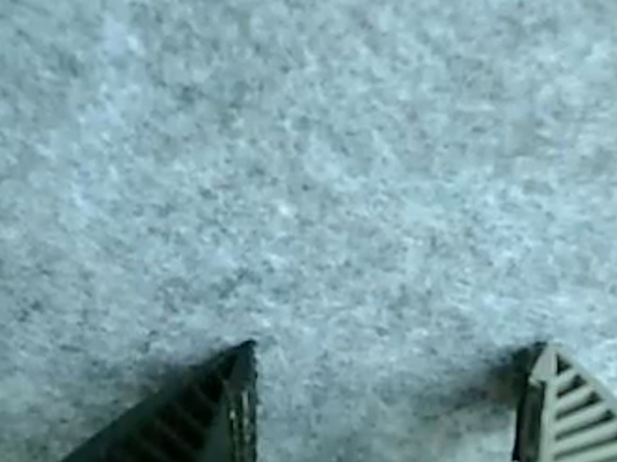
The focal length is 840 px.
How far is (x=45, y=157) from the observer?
0.403ft

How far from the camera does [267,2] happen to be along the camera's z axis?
0.365ft

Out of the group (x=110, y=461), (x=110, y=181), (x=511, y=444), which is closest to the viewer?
(x=110, y=461)

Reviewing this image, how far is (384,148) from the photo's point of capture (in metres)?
0.12

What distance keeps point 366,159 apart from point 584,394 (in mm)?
46

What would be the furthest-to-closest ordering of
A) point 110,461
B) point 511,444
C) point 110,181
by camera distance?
point 511,444
point 110,181
point 110,461

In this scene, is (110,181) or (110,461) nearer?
(110,461)

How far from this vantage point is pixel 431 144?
122mm

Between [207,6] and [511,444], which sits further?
[511,444]

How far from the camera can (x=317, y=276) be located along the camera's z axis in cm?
13.4

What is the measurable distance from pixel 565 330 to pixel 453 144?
41 millimetres

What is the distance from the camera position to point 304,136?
12.1 cm

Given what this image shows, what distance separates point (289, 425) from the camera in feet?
0.49

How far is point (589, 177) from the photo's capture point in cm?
12.5

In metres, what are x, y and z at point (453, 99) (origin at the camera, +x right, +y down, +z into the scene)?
(0.020, -0.018, 0.118)

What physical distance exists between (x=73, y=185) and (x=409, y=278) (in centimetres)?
5.4

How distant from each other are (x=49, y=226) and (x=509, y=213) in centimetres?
7.0

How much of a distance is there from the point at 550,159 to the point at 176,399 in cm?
6.4

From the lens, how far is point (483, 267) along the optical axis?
0.13 metres

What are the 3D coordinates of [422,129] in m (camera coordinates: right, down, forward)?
(0.016, -0.014, 0.121)

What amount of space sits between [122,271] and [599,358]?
0.08 meters

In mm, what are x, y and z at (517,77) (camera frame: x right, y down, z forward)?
(29, -21, 117)

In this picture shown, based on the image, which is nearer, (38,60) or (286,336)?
(38,60)
